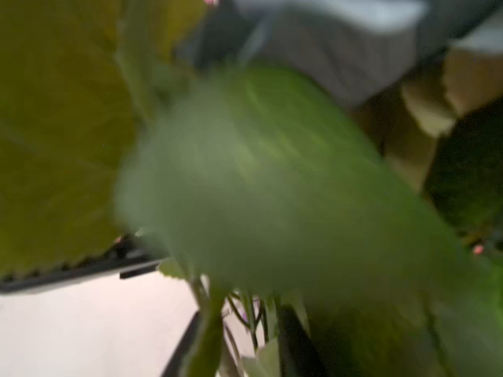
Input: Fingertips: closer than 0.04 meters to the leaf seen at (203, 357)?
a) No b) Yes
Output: b
